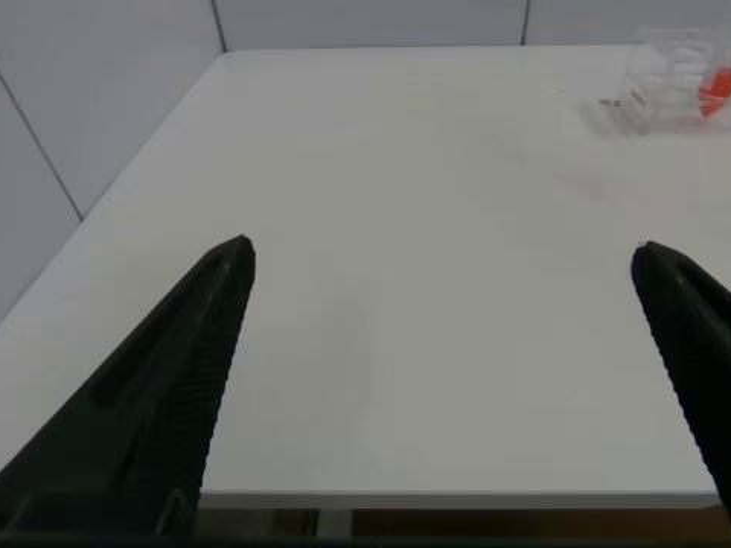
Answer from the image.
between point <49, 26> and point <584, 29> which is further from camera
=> Point <584, 29>.
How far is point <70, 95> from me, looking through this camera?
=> 392 mm.
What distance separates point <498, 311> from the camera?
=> 307 mm.
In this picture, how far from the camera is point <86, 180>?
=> 410 mm.
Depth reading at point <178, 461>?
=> 78 mm.
